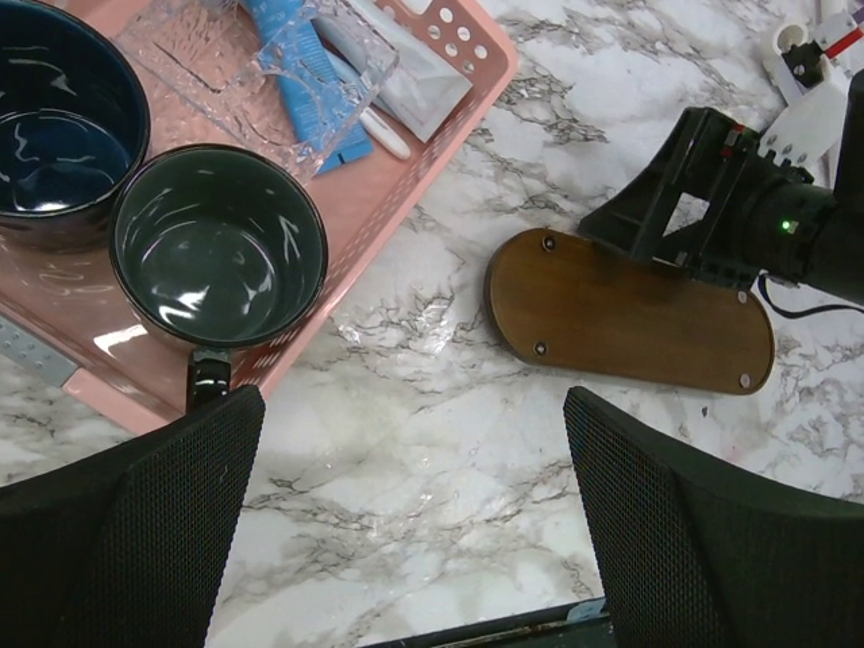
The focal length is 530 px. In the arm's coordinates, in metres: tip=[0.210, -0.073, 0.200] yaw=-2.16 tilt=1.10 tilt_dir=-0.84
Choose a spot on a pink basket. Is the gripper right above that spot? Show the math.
Pink basket: pixel (70, 327)
Where the gripper would land: (288, 408)
Gap right in the picture ≈ -0.115 m
Gap up in the picture ≈ 0.041 m
Picture right, in the arm's axes = (cos(yaw), sin(yaw)) = (cos(-2.16), sin(-2.16)) = (-0.556, -0.831)
Picture up, in the arm's axes = (-sin(yaw), cos(yaw)) = (0.831, -0.556)
Move = gap right · picture right + gap up · picture up = -0.115 · (-0.556, -0.831) + 0.041 · (0.831, -0.556) = (0.098, 0.073) m
Target = tip + move = (0.210, -0.073) + (0.098, 0.073) = (0.308, 0.000) m
Distance to move = √(0.098² + 0.073²) = 0.122 m
Lined up (within 0.02 m)? 0.122 ≥ 0.02, so no
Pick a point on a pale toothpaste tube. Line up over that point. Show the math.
Pale toothpaste tube: pixel (424, 91)
Where the gripper would land: (288, 408)
Gap right in the picture ≈ 0.070 m
Gap up in the picture ≈ 0.207 m
Picture right, in the arm's axes = (cos(yaw), sin(yaw)) = (cos(-2.16), sin(-2.16)) = (-0.556, -0.831)
Picture up, in the arm's axes = (-sin(yaw), cos(yaw)) = (0.831, -0.556)
Move = gap right · picture right + gap up · picture up = 0.070 · (-0.556, -0.831) + 0.207 · (0.831, -0.556) = (0.133, -0.173) m
Target = tip + move = (0.210, -0.073) + (0.133, -0.173) = (0.343, -0.246) m
Distance to move = √(0.133² + (-0.173)²) = 0.218 m
Lined up before the move (within 0.02 m)? 0.218 ≥ 0.02, so no
